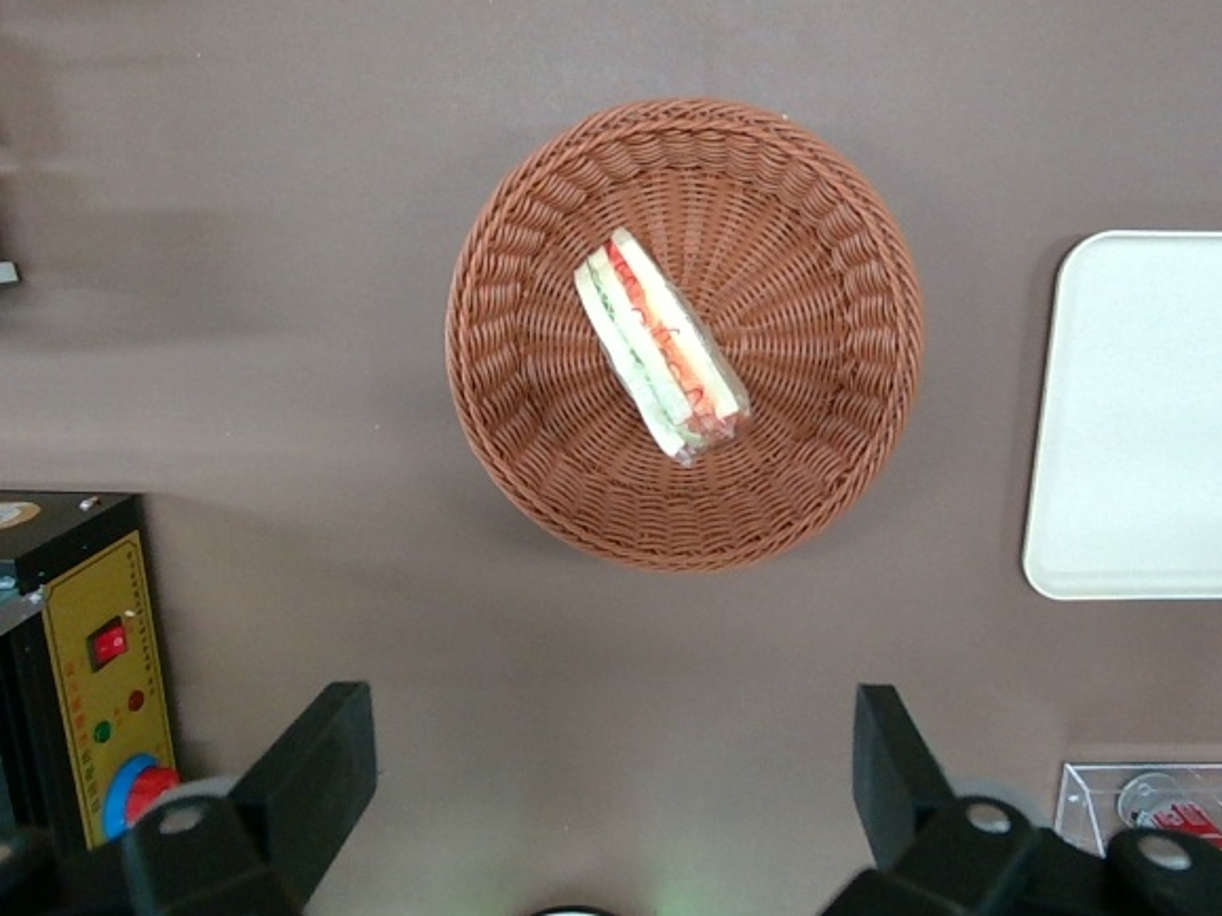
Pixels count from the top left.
Q: Can you estimate how wide the basket actually is?
(A) 292 mm
(B) 133 mm
A: A
